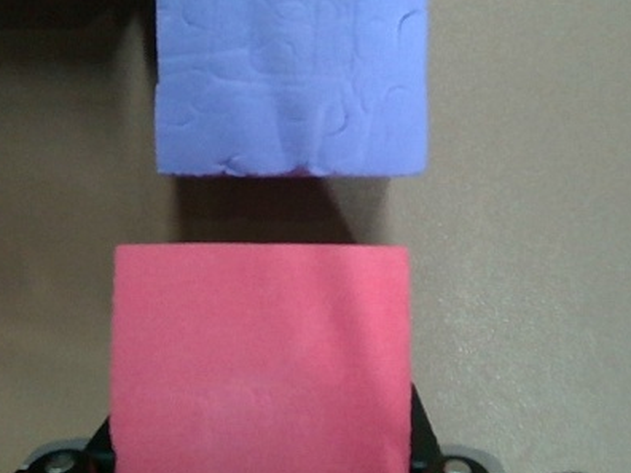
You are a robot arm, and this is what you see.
Query: If you stretched a string from pixel (196, 42) straight to pixel (394, 218), how long would it be? Answer in m. No need to be exact. Leave out the unit.
Result: 0.09
Query: Of pixel (196, 42) and pixel (431, 308), which sits deeper in the scene?
Result: pixel (431, 308)
Query: Pixel (239, 180) and pixel (142, 2): distance? Answer in m. No need to be exact. Leave out the unit.
Result: 0.06
Query: Pixel (142, 2) further away than pixel (123, 347)?
Result: Yes
Query: Calculate the distance from pixel (123, 347) to pixel (431, 308). Answer in m. No need to be exact. Leave out the unit.
Result: 0.10
Query: How far into the scene is pixel (394, 218), counting from the camera? Answer in m. No need to be exact. Leave out the unit.
Result: 0.19
Query: So how far away from us is pixel (239, 180) in this picture? Answer in m. No need to be exact. Leave out the unit.
Result: 0.19
